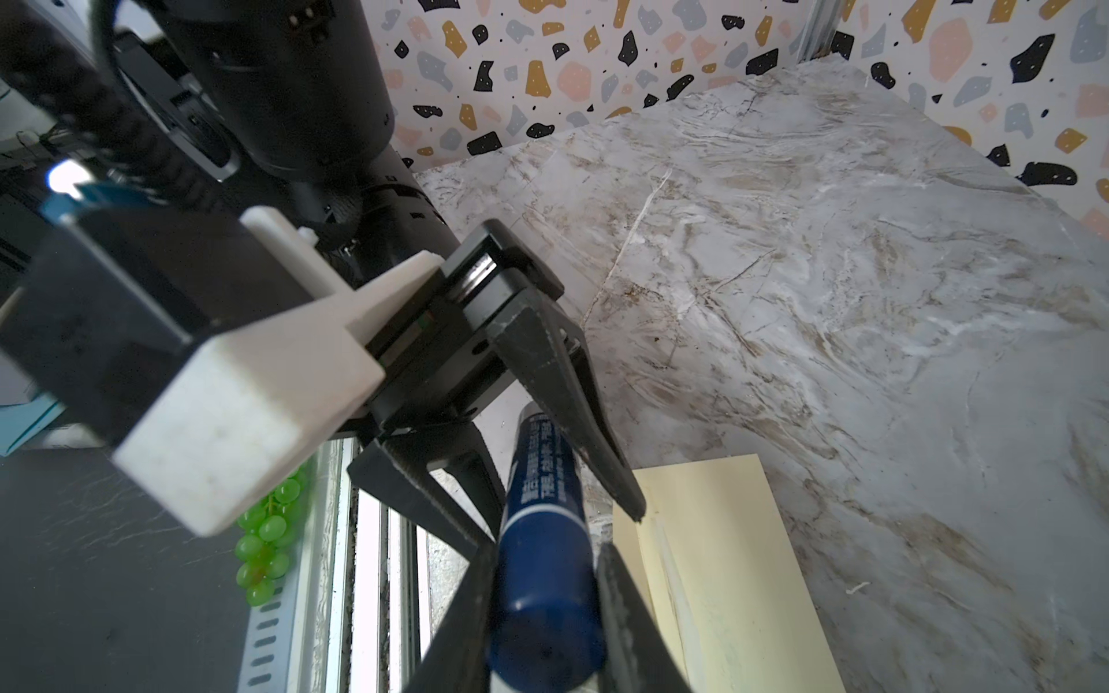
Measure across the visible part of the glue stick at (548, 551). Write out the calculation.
Physical size ≈ 2.2 cm
Endpoints: (498, 551), (592, 551)
Size in pixels = 592 - 498 = 94 px
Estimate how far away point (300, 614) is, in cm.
31.1
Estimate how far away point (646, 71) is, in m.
0.646
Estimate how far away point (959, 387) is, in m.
0.334
